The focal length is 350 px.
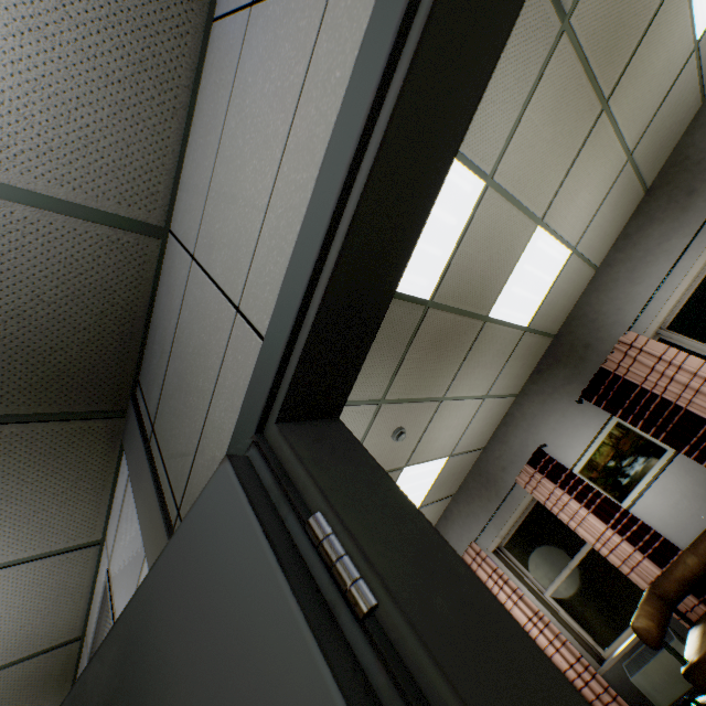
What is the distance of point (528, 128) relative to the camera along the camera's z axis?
2598 millimetres

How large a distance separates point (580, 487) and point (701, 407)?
1560 millimetres

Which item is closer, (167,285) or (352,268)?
(352,268)

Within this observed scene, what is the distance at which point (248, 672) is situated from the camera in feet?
1.87

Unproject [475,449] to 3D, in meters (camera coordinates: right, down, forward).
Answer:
(1.92, 1.50, 5.50)

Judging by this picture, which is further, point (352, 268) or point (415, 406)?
point (415, 406)

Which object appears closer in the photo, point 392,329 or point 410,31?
point 410,31

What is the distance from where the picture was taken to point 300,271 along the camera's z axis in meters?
0.75

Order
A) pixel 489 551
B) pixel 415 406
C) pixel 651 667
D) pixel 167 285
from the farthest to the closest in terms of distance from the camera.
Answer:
pixel 489 551, pixel 651 667, pixel 415 406, pixel 167 285

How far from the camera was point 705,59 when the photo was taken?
354 centimetres

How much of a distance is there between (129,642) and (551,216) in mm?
4017

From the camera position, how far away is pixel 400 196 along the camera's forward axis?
0.72 meters

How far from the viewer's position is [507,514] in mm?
5305

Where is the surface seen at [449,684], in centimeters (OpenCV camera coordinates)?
(13, 44, 47)

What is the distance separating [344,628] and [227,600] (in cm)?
23

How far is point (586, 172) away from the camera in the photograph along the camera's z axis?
333 centimetres

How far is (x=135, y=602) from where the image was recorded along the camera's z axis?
0.82m

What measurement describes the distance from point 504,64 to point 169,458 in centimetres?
288

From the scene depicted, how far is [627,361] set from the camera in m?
4.26

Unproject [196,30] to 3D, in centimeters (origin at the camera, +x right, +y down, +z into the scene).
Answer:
(-58, -121, 132)

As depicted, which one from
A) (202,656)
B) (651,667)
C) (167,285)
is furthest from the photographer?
(651,667)

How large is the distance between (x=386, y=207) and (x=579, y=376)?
5031mm

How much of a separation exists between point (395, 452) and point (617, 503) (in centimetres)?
280
